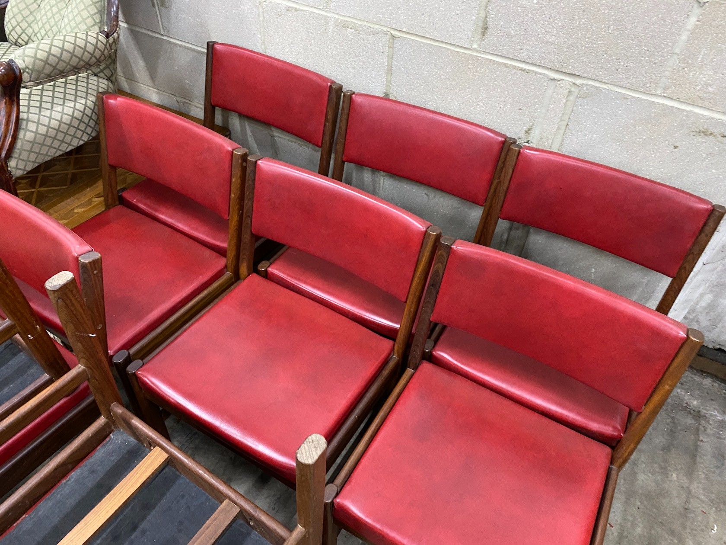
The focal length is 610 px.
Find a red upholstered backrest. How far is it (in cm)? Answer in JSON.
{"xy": [558, 321], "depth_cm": 102.7}
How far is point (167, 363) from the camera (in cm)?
116.6
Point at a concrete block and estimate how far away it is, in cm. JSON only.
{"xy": [473, 87], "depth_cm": 142.2}
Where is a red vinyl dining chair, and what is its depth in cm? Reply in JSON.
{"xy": [293, 333], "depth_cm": 123.3}
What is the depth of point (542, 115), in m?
1.381
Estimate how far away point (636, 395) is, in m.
1.011
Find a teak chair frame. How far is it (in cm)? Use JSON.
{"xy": [370, 393], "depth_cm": 117.6}
